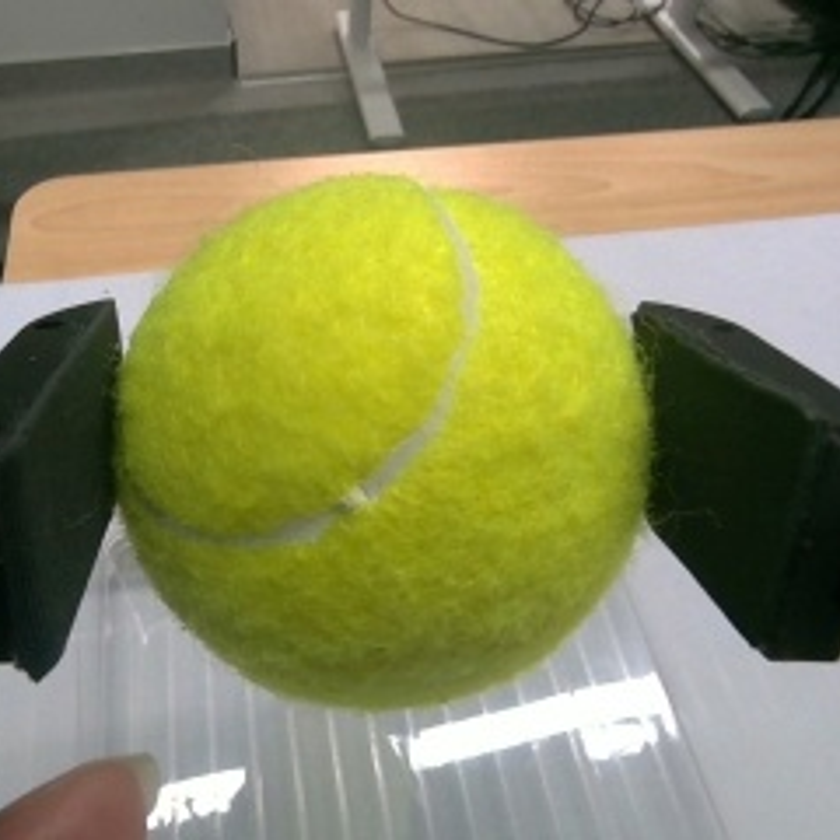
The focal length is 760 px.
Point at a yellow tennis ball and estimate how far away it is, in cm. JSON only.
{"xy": [379, 435], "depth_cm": 8.1}
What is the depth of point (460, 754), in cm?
19.5
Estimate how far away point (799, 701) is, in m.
0.206
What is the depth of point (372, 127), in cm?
151.8
